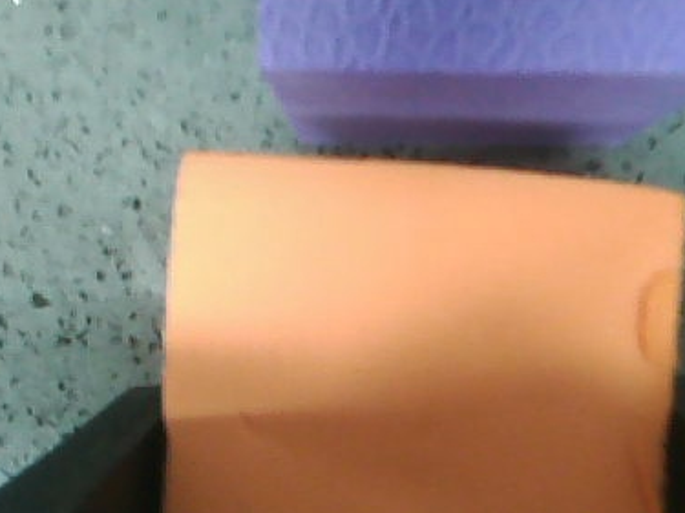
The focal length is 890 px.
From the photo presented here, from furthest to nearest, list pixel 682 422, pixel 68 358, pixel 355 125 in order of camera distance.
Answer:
pixel 68 358 → pixel 355 125 → pixel 682 422

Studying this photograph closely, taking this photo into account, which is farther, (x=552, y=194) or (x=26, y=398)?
(x=26, y=398)

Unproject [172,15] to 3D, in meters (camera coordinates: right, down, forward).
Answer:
(-0.032, -0.045, 0.170)

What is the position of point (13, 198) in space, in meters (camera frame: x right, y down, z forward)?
(-0.060, -0.011, 0.170)

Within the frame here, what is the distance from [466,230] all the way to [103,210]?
0.289 feet

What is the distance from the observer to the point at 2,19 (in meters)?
0.171

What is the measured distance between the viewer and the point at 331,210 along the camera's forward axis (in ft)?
0.345

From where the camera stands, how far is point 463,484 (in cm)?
10.2

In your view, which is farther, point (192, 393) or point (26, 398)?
point (26, 398)

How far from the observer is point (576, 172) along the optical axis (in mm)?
165

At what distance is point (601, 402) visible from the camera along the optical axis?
10.1 cm

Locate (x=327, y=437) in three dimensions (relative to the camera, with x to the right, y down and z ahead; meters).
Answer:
(-0.002, 0.021, 0.103)

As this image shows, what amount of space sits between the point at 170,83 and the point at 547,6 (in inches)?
3.32

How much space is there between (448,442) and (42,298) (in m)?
0.096

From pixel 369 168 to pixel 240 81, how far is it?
7.1cm

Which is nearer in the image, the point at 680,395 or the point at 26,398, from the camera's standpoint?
the point at 680,395

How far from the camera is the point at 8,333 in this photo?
0.555ft

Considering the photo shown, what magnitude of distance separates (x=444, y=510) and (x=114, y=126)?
101 mm

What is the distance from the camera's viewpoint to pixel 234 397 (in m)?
0.104

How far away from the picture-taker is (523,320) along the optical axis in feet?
0.334

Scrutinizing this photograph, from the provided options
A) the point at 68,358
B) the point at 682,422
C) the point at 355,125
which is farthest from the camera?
the point at 68,358

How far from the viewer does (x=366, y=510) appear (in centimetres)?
10.3

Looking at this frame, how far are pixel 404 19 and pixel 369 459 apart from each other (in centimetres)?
5.2
